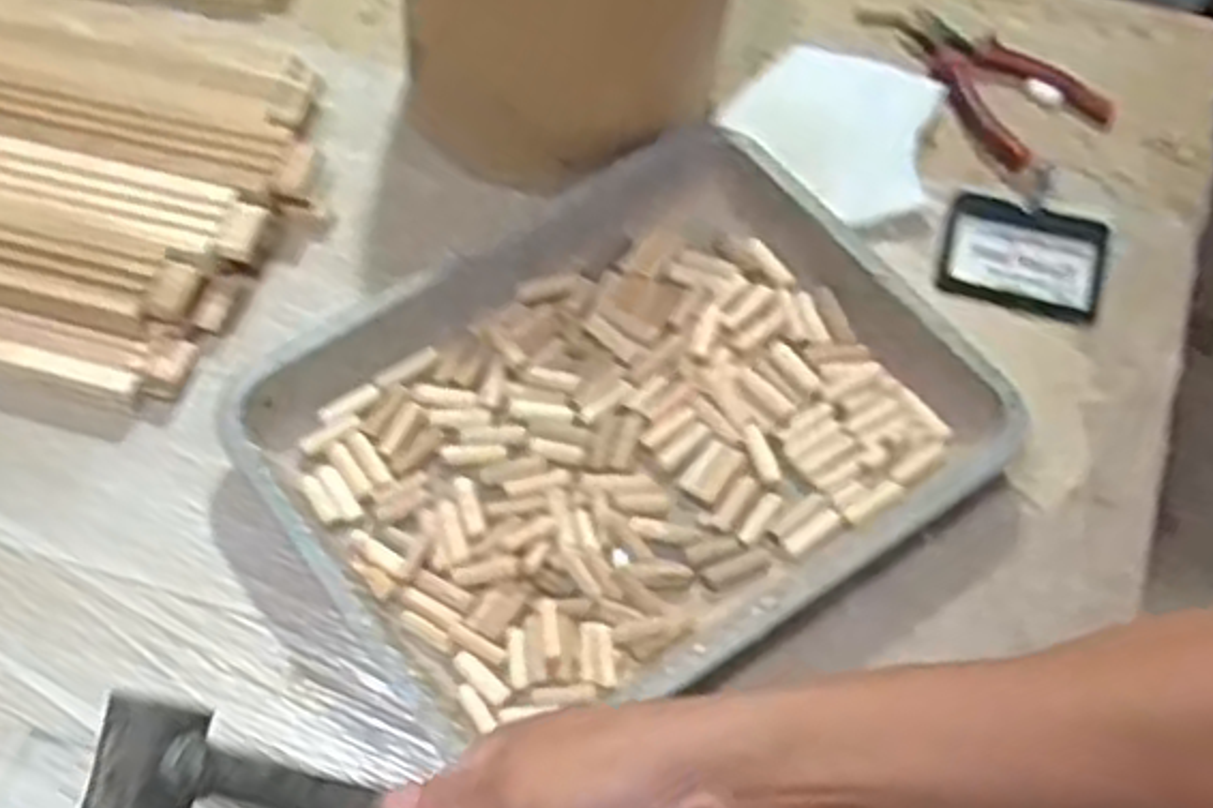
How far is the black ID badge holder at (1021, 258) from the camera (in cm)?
84.4
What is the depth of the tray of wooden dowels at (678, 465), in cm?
76.0
